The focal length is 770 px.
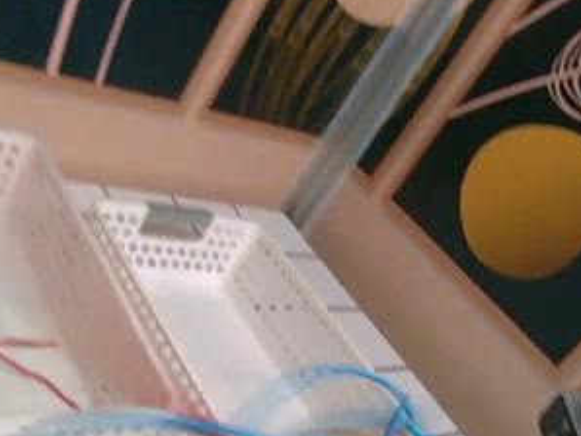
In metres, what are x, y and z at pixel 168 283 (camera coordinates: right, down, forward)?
(-0.123, 0.066, 0.770)

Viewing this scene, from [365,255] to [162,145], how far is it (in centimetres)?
31.8

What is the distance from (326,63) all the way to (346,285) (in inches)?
11.65

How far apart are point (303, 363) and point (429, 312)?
0.925 ft

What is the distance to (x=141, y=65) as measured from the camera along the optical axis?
2.703 feet

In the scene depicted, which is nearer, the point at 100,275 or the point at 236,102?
the point at 100,275

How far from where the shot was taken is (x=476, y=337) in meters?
0.932

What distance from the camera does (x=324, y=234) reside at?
1.101 m

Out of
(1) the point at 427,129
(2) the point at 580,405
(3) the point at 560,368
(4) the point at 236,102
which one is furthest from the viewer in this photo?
(1) the point at 427,129

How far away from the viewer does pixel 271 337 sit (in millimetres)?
779

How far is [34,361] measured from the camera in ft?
1.920

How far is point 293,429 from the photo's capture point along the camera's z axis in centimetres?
69.3

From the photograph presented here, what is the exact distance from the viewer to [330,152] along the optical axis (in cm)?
107.7

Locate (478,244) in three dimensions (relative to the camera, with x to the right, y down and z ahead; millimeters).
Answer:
(226, 33, 946)

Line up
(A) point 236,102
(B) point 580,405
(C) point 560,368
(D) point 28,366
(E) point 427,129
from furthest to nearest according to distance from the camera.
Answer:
(E) point 427,129 > (A) point 236,102 > (C) point 560,368 > (D) point 28,366 > (B) point 580,405

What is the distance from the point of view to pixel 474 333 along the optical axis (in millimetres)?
934

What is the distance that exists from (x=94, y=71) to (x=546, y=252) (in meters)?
0.533

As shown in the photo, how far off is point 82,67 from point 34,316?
28.0 centimetres

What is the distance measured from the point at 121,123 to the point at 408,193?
1.257 ft

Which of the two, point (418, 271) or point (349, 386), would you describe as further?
point (418, 271)

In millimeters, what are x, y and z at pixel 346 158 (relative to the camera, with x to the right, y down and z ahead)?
(75, -79, 1076)

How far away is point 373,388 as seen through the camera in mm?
721

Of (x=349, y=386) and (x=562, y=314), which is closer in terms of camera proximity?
(x=349, y=386)
